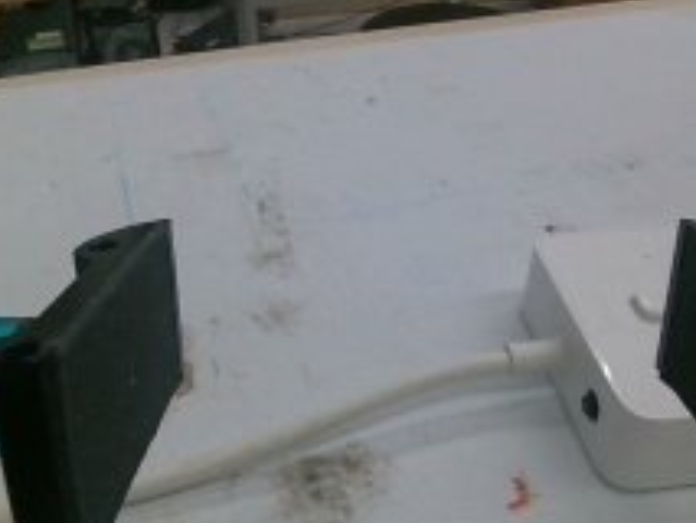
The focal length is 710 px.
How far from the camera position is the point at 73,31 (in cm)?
151.7

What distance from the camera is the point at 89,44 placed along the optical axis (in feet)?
5.180

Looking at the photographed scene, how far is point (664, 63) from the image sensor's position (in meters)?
0.458

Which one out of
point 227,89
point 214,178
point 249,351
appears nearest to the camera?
point 249,351

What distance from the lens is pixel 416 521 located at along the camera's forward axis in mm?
193

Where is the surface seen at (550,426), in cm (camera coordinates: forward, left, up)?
(21.8, -6.3, -5.1)

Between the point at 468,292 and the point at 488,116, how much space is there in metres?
0.161

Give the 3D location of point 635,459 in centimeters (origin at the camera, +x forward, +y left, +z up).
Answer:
(19.0, -7.8, -5.3)

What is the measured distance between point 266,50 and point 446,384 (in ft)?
1.114

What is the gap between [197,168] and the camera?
354 millimetres

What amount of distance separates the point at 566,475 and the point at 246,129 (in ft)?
0.840

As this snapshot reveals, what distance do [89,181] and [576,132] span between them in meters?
0.252

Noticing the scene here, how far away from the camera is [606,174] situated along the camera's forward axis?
1.121ft

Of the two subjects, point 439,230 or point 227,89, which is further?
point 227,89

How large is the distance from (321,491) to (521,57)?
0.356 meters

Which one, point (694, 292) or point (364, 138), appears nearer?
point (694, 292)

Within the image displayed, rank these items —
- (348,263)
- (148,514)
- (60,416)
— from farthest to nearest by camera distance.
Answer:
(348,263) > (148,514) > (60,416)

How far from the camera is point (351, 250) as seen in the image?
29.5 centimetres

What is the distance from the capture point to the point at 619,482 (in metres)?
0.197

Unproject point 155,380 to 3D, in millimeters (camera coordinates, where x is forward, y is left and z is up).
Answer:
(94, 25, -16)

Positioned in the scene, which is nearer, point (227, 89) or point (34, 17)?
point (227, 89)

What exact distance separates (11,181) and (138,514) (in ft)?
0.704

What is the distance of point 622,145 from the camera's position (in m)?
0.366
